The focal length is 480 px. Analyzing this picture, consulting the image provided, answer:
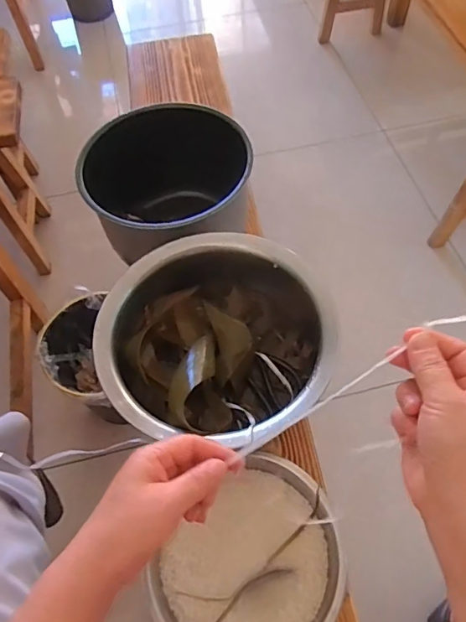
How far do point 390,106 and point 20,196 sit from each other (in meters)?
1.391

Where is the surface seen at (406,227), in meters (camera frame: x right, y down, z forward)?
(0.470, -0.225, 1.295)

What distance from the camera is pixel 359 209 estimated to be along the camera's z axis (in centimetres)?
135.6

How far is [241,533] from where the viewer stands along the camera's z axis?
50.2 centimetres

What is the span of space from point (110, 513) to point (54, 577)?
51 mm

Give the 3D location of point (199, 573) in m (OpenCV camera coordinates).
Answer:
(-0.033, 0.265, 0.484)

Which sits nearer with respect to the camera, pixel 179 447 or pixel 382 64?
pixel 179 447

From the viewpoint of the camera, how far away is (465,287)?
1174 millimetres

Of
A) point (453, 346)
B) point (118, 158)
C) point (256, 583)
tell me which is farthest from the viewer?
point (118, 158)

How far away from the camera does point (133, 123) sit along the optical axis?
669 millimetres

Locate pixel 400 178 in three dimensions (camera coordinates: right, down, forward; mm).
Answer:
(478, -379, 1370)

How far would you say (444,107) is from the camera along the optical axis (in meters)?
1.761

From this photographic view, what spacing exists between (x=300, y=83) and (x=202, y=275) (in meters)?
1.567

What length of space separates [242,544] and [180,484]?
207mm

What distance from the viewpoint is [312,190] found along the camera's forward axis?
1401 millimetres

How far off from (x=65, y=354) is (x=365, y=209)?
2.932 feet

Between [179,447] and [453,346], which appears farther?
[179,447]

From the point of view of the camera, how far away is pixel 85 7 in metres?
1.602

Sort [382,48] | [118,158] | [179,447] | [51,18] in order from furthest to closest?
[51,18]
[382,48]
[118,158]
[179,447]

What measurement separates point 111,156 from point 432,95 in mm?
1533

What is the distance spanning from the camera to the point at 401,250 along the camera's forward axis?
49.82 inches

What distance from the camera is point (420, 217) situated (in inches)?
51.09
